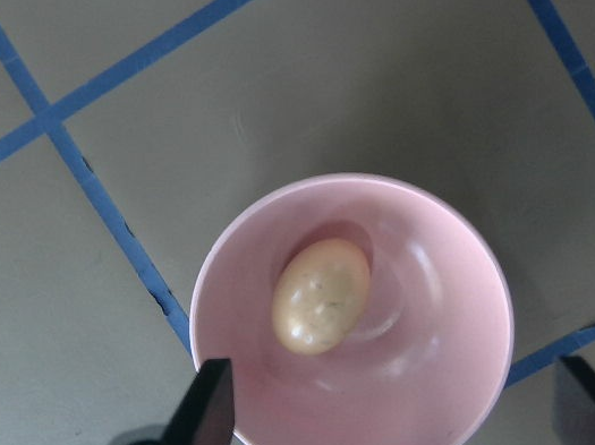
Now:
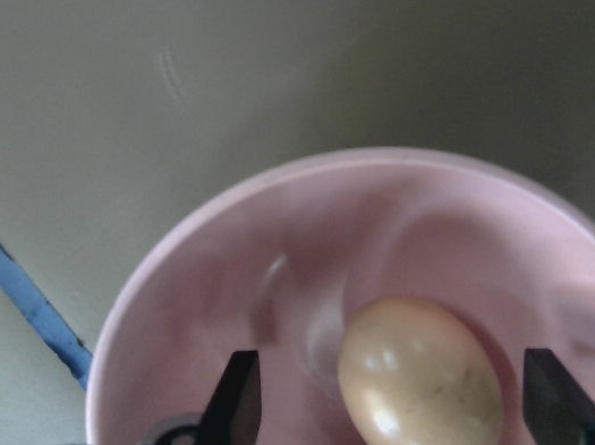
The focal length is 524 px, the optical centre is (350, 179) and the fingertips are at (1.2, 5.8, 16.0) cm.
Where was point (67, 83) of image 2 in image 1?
[178, 131]
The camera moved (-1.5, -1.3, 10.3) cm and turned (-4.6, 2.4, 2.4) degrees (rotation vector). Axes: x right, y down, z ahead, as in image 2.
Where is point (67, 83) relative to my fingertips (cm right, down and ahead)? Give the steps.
Same point in image 1: (178, 131)
Lens distortion: small
Without the rotation = (178, 131) rotated by (4.6, -2.4, -2.4) degrees = (149, 95)
Shift in x = 149 - 67 = 82 px
Pixels from centre = 149 - 350 = -201 px
Depth = (focal length * move right - pixels from centre * move ahead) / shift = (524 * (-1.5) - (-201) * 10.3) / 82 = (-786 - (-2070.3)) / 82 = 1284.3 / 82 = 15.7 cm
Right of the camera = (x - centre x) * depth / focal length = (67 - 350) * 15.7 / 524 = -8.5 cm
Down from the camera = (y - centre y) * depth / focal length = (83 - 179) * 15.7 / 524 = -2.9 cm
From the fingertips = (right, down, depth) - fingertips = (-8.5, -2.9, 15.7) - (1.2, 5.8, 16.0) = (-9.7, -8.7, -0.3) cm
Would closing now pinch that exact spot? no
